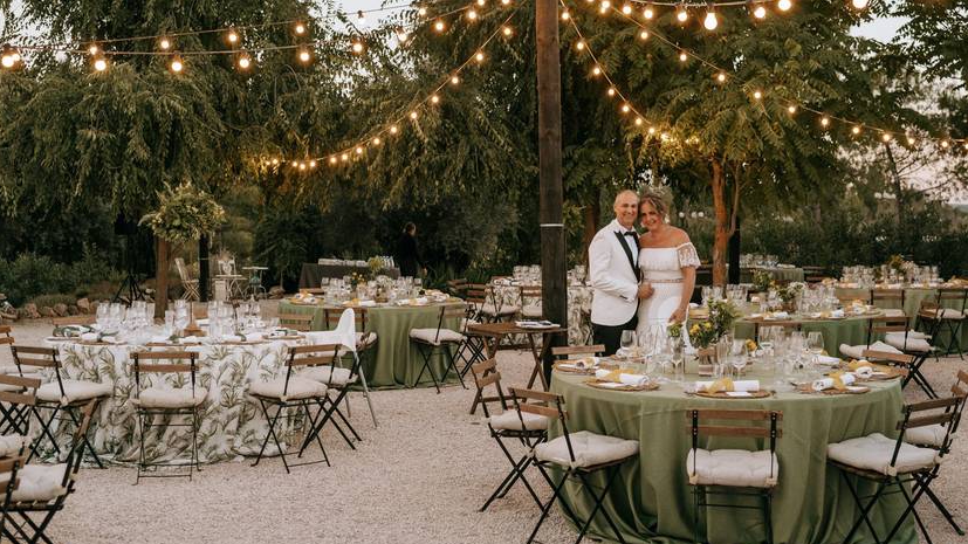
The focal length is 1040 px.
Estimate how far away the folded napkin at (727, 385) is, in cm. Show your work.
Edge pixels: (694, 385), (761, 385)
Actual size: about 33.3 cm
Apparent size = 761 - 694 = 67 px
Distance = focal length * actual size / apparent size = 1040 * 33.3 / 67 = 516.9 cm
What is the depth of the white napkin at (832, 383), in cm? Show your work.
Edge pixels: (811, 383), (856, 382)
Actual size: about 22.9 cm
Apparent size = sqrt((856 - 811)^2 + (383 - 382)^2) = 45 px
Distance = focal length * actual size / apparent size = 1040 * 22.9 / 45 = 529.2 cm
